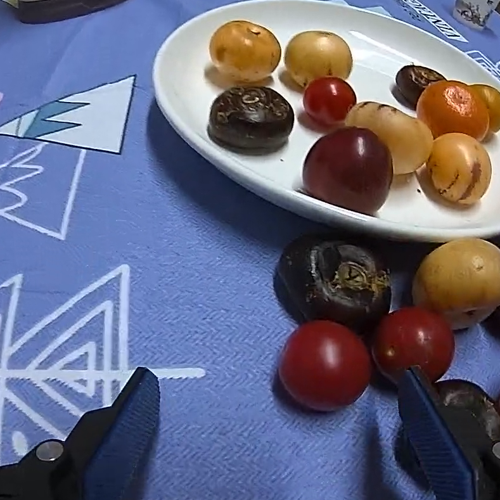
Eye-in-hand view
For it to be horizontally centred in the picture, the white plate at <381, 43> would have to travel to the left.
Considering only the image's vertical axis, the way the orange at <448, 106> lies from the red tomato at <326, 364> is up.
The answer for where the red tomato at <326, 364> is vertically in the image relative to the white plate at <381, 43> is down.
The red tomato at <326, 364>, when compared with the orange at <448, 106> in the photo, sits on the left.
